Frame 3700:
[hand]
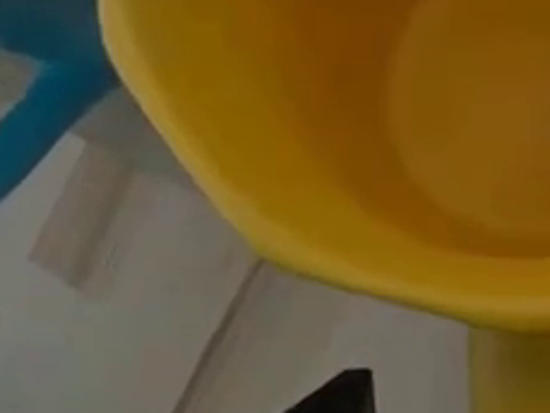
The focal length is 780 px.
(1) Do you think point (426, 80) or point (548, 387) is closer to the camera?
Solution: The nearer one is point (548, 387).
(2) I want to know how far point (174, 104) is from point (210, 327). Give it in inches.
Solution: About 10.7in.
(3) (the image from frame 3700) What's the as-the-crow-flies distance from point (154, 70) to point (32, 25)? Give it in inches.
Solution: Around 2.4in.
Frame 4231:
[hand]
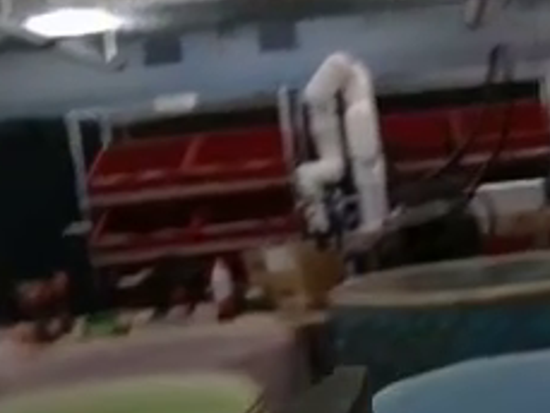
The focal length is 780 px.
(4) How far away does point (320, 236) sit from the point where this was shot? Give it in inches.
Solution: Depth: 130.0in.
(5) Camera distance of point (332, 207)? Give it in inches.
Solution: Looks like 128.3in.
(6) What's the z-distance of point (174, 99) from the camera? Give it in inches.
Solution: Its depth is about 206.9in.
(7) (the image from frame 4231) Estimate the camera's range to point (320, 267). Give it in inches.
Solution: Its depth is about 132.7in.
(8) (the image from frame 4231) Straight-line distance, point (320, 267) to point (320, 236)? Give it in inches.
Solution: Approximately 6.0in.
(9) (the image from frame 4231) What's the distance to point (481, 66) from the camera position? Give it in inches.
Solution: Looks like 196.5in.
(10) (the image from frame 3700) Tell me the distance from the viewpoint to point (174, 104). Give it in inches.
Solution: I'd say 3.2in.
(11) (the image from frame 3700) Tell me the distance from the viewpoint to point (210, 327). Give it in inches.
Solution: The depth is 13.6in.
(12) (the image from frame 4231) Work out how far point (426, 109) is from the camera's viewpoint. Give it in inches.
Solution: Somewhere near 190.8in.
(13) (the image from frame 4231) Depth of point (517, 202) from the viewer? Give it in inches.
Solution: The camera is 116.8in from point (517, 202).
